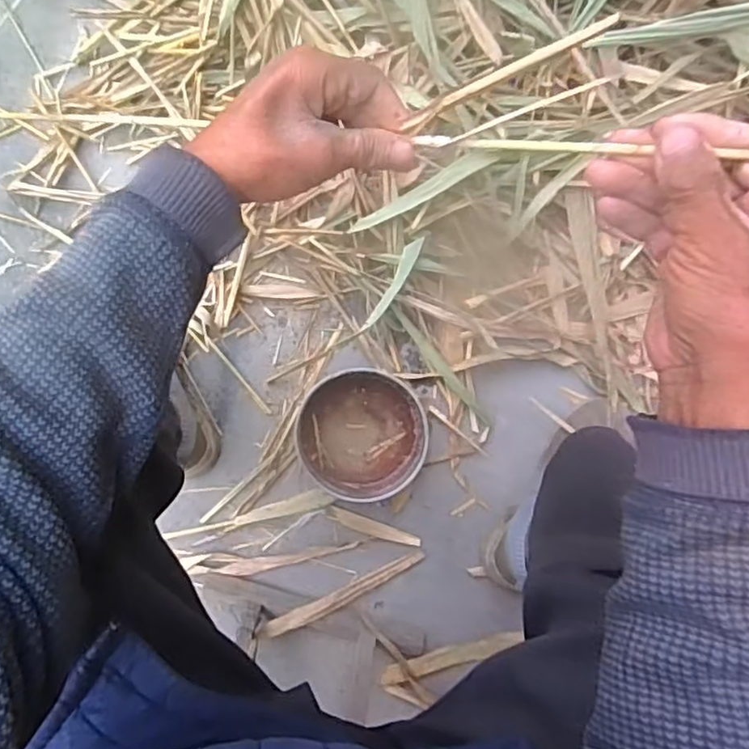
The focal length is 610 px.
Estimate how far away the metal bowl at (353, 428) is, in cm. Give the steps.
Opposite edges: (293, 432), (429, 432)
True size ~ 17.5 cm
Apparent size = 429 - 293 = 136 px
Depth = focal length * true size / apparent size = 610 * 17.5 / 136 = 78.5 cm
